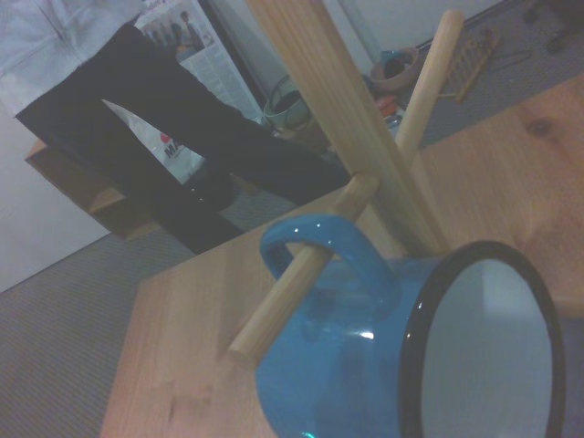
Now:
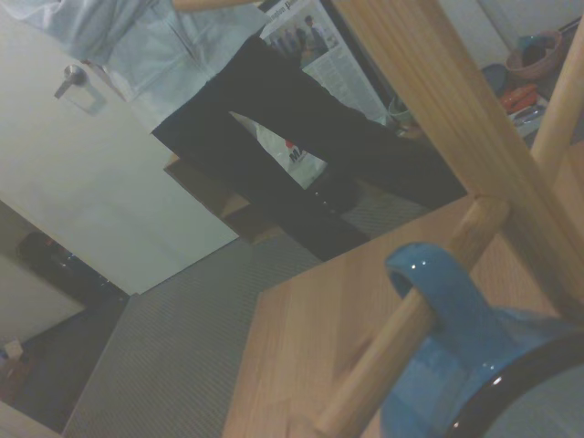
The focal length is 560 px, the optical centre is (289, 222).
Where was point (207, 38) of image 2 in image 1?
[79, 22]
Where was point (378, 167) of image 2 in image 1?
[254, 164]
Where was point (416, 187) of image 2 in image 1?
[290, 185]
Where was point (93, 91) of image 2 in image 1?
out of view
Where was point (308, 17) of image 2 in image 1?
[184, 13]
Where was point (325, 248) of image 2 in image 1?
[200, 243]
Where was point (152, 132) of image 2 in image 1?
[16, 116]
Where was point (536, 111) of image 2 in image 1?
[395, 121]
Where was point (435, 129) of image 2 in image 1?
[324, 115]
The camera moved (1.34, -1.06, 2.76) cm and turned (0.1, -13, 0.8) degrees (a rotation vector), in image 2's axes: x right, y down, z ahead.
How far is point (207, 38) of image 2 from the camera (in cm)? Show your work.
Same point in image 1: (79, 22)
Lens distortion: small
Without the rotation = (79, 22) rotated by (-0.1, 13, -0.8) degrees = (212, 36)
Parallax in x = 212 - 207 = 5 px, too small to triangulate
Depth ≈ 128.7 cm
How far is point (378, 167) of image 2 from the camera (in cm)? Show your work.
Same point in image 1: (254, 164)
Lens distortion: small
Without the rotation = (254, 164) rotated by (-0.1, 13, -0.8) degrees = (381, 164)
Parallax in x = 381 - 378 = 3 px, too small to triangulate
Depth ≈ 150.5 cm
